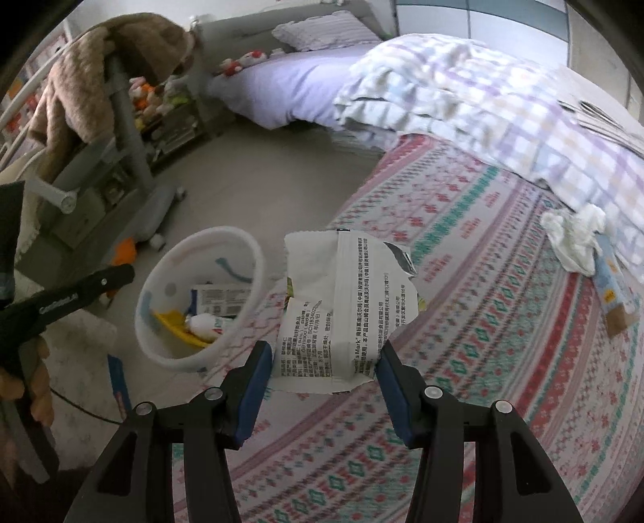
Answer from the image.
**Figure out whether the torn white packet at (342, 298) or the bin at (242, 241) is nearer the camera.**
The closer one is the torn white packet.

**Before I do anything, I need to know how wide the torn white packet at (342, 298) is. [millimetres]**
Something like 61 millimetres.

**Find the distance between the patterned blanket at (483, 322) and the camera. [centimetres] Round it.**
Its depth is about 17 centimetres.

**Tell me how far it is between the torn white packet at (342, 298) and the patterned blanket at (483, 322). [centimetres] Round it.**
Estimated: 14 centimetres.

